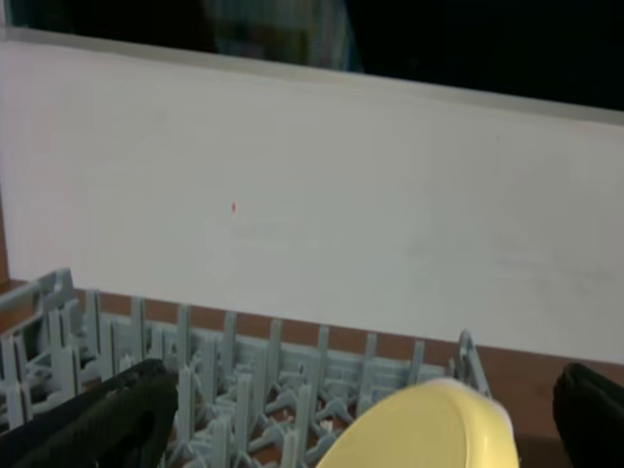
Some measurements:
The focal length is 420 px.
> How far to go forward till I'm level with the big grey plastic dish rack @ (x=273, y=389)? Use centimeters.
about 28 centimetres
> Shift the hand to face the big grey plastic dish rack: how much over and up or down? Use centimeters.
left 10 centimetres, down 30 centimetres
